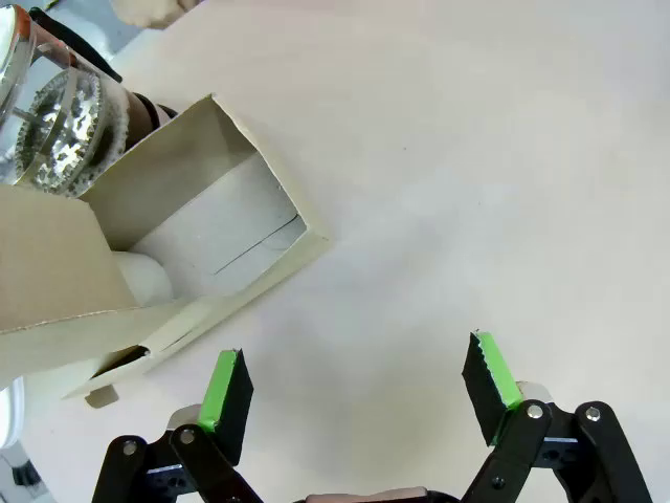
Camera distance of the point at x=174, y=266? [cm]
It's roughly 25.6 cm from the lens.
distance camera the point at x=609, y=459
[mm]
It's roughly 64 mm from the lens.
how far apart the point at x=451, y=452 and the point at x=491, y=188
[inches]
7.0 in or so.
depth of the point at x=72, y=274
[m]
The camera is 0.126 m from the point at x=72, y=274.
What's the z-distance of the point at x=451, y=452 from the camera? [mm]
224 mm from the camera.
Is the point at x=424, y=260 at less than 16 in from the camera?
Yes
